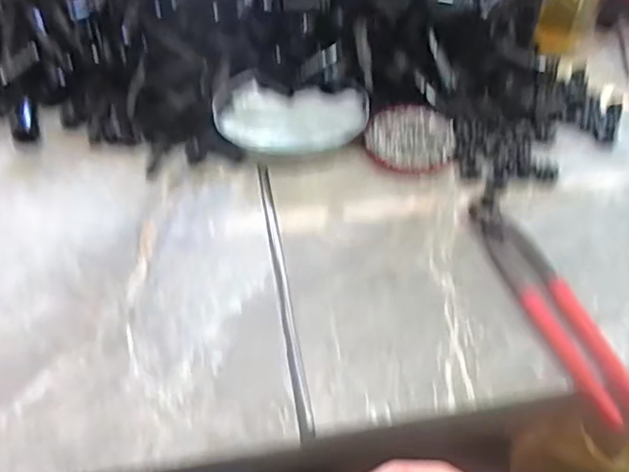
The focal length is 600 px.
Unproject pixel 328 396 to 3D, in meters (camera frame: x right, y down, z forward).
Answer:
(0.009, 0.105, 0.387)

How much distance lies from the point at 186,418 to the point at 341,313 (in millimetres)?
128

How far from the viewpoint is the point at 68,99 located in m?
0.561

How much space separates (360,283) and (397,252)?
0.043m

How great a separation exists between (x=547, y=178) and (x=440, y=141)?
9.7cm

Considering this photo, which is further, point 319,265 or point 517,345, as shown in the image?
point 319,265

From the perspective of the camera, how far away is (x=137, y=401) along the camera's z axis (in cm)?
38.4

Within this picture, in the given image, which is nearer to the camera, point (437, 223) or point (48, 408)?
point (48, 408)

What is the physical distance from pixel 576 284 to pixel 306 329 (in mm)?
206

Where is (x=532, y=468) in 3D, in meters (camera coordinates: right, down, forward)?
(0.224, 0.238, 0.600)

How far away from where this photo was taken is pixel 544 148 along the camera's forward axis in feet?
1.744

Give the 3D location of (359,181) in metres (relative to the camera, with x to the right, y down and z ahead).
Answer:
(0.039, -0.047, 0.519)

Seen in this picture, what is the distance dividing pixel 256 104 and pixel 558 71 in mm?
310

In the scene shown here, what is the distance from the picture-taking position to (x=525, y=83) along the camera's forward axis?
0.581m

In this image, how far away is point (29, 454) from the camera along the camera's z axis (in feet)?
1.194

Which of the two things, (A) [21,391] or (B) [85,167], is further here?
(B) [85,167]

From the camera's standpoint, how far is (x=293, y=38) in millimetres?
536

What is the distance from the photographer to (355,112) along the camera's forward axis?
54.7cm

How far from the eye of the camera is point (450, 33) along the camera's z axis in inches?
22.50

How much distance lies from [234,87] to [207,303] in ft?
0.733

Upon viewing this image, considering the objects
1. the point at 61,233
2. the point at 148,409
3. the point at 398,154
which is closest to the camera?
the point at 148,409

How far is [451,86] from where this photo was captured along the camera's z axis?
57.3 centimetres

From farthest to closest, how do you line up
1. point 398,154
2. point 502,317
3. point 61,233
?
point 398,154 → point 61,233 → point 502,317
